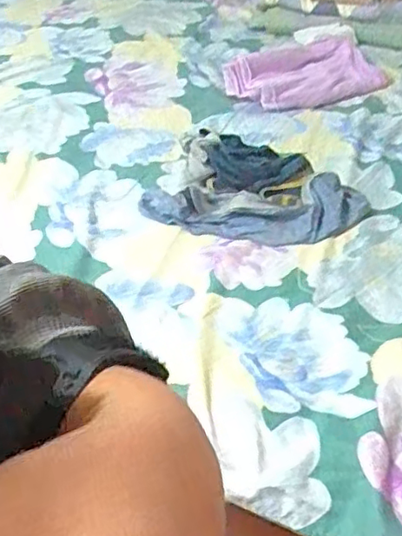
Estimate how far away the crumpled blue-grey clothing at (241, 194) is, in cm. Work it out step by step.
Edges: (139, 201), (371, 211)
True span ≈ 39.5 cm
Span in pixels = √((371 − 139)² + (211 − 201)²) = 232 px
Focal length ≈ 610 px
Depth = focal length × true span / span in pixels = 610 × 39.5 / 232 = 103.9 cm
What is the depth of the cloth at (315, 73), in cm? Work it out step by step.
Edges: (226, 93), (369, 61)
True span ≈ 33.0 cm
Span in pixels = √((369 − 226)² + (93 − 61)²) = 147 px
Depth = focal length × true span / span in pixels = 610 × 33.0 / 147 = 136.9 cm
